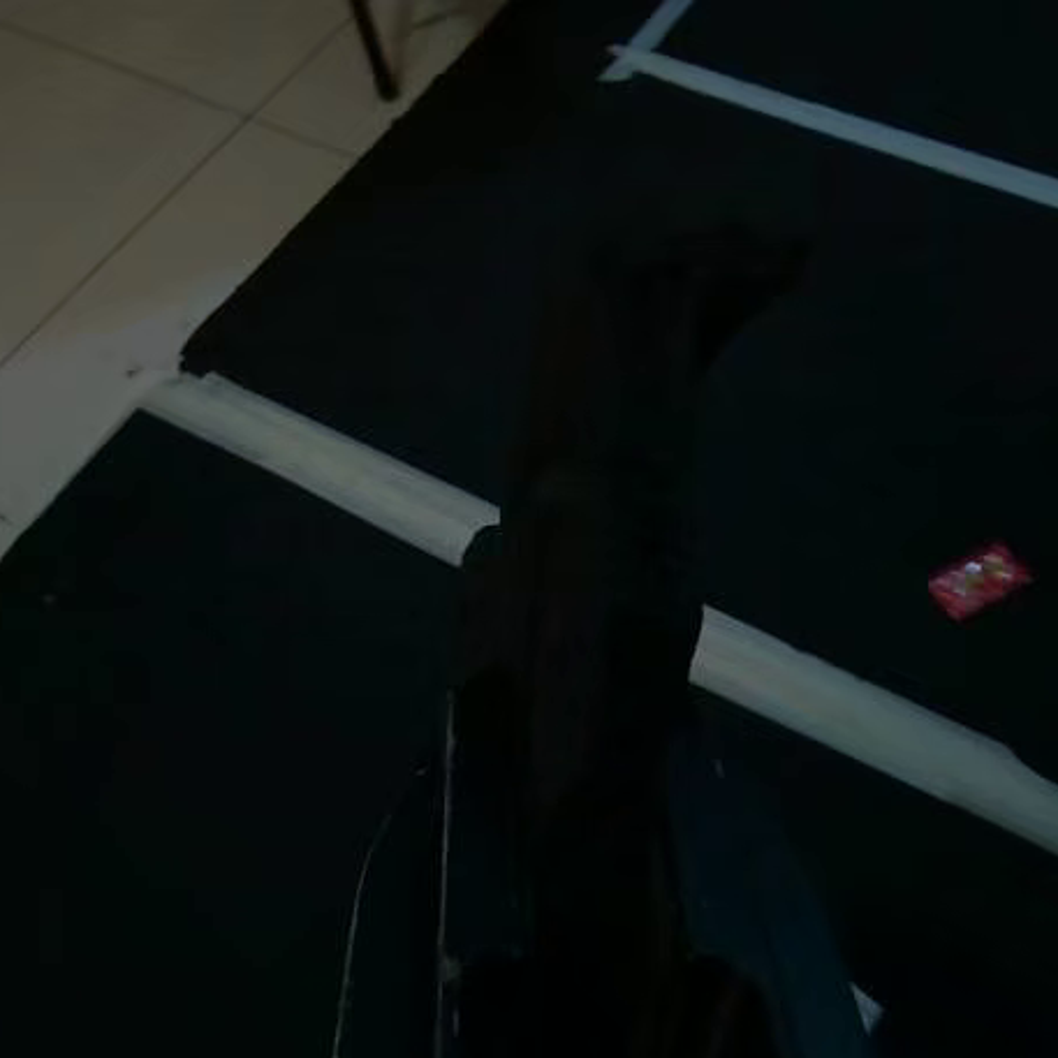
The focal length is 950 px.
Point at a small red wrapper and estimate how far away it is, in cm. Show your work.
Location: (980, 582)
Endpoints: (935, 605), (1016, 560)
Apparent size = √((1016 − 935)² + (605 − 560)²) = 93 px
Actual size ≈ 8.1 cm
Distance from the camera = focal length × actual size ÷ apparent size = 950 × 8.1 ÷ 93 = 82.7 cm
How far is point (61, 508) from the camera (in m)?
0.92
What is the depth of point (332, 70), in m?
1.20
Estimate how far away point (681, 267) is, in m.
0.10
